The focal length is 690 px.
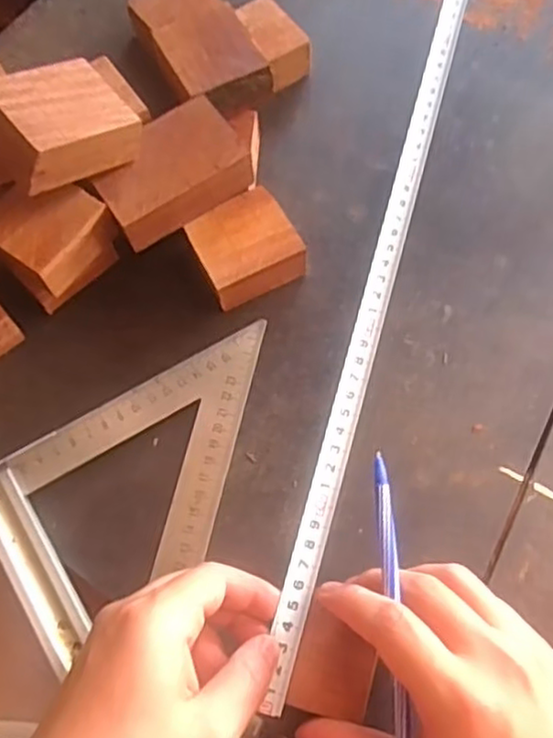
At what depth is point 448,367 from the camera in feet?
1.32

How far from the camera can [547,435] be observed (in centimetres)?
38.5

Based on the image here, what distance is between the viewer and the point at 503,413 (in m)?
0.39

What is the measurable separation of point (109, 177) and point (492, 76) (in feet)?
0.93

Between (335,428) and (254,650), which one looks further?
(335,428)

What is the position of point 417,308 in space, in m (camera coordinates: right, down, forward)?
(0.086, -0.037, 0.421)

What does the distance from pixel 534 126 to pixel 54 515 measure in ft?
1.31

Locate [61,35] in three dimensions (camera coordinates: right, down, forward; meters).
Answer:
(-0.160, -0.248, 0.528)

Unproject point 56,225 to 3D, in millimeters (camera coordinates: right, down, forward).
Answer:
(-124, -80, 392)

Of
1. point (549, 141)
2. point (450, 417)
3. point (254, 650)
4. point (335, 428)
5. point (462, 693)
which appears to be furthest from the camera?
point (549, 141)

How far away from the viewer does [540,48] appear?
504 millimetres

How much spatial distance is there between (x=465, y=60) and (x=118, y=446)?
36.4 cm

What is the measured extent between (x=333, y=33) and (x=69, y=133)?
251 mm

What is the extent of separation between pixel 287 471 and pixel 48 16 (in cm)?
40.0

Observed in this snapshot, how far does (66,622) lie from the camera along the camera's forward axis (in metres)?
0.35

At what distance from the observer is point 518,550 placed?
0.36 metres

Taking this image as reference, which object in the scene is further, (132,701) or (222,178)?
(222,178)

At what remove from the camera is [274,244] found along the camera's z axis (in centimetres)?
41.1

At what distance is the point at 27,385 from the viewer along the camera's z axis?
420mm

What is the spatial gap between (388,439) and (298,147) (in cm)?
21.6

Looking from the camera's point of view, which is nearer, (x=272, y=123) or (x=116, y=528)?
(x=116, y=528)

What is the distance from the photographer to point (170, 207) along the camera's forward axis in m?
0.40

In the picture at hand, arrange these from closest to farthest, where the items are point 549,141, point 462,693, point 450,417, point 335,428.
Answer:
point 462,693 → point 335,428 → point 450,417 → point 549,141
